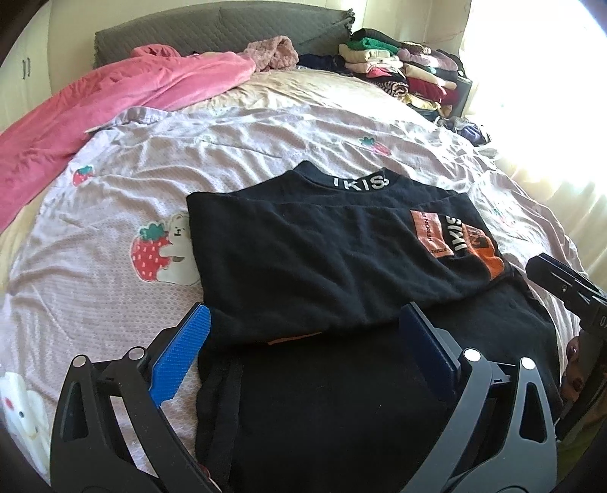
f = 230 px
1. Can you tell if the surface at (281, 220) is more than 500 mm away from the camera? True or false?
False.
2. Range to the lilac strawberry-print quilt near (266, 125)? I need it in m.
I'd estimate 0.363 m.
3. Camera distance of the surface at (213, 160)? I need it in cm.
Somewhere near 29.6 cm.
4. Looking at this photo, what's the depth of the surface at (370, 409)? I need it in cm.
Roughly 11.9 cm from the viewpoint.
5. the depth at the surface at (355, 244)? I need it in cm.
The depth is 21.0 cm.
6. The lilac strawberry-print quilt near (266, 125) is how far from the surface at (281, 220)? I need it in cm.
Best guess: 24.0 cm.
